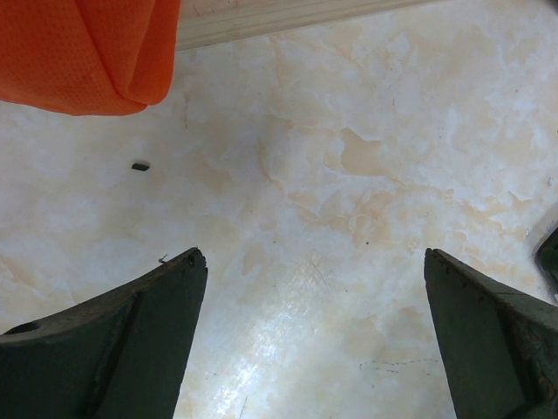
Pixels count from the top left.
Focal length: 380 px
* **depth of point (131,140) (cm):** 21.8
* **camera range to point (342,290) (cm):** 25.7
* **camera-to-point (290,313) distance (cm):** 25.0
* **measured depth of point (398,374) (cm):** 27.5
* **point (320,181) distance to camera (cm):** 24.6
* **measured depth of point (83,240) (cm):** 21.7
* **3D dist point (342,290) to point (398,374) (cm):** 8.4
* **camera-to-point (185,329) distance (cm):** 12.9
